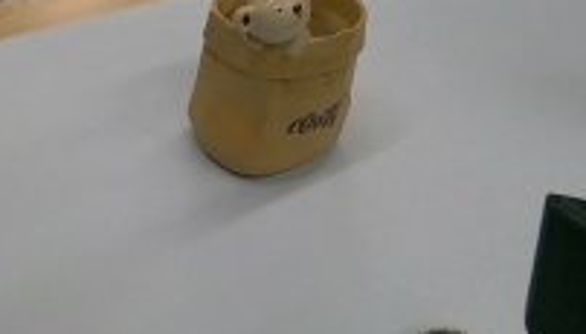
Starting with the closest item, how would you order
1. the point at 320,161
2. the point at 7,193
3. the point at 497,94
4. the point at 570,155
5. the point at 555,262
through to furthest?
the point at 555,262
the point at 7,193
the point at 320,161
the point at 570,155
the point at 497,94

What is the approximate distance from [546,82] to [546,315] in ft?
1.222

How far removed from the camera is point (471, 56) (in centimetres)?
45.8

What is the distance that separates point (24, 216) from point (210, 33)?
0.124 meters

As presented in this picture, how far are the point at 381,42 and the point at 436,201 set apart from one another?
16.4 centimetres

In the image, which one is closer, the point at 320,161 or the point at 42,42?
the point at 320,161

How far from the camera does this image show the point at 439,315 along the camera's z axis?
0.278m

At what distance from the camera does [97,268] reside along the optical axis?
267mm

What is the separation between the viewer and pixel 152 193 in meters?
0.308

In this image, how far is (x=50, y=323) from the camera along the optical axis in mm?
241

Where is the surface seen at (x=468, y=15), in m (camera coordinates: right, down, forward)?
(0.130, -0.114, 0.509)

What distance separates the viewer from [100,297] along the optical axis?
0.255 m

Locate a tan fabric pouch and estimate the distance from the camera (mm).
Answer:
(274, 82), 292 mm

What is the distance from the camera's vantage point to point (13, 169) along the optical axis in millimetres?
306

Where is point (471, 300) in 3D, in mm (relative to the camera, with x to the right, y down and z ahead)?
(75, 58, 287)

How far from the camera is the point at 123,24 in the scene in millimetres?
433

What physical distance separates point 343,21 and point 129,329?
18.8 centimetres

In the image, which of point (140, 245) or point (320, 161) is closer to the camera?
point (140, 245)
